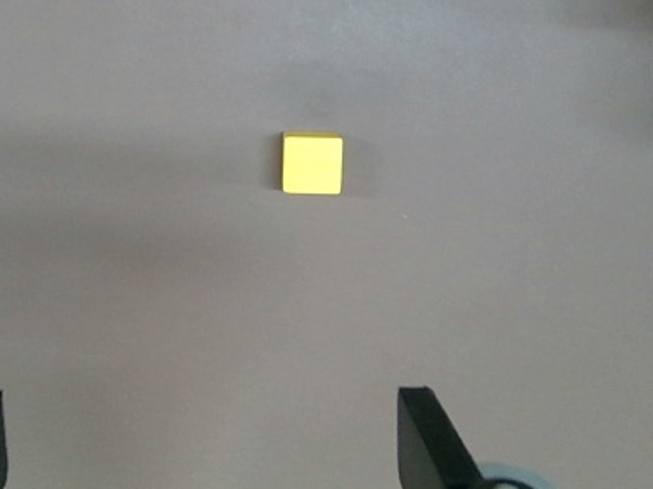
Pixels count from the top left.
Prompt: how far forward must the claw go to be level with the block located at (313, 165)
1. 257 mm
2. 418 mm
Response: 2. 418 mm

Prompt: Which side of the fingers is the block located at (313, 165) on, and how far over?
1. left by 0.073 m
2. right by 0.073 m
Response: 2. right by 0.073 m

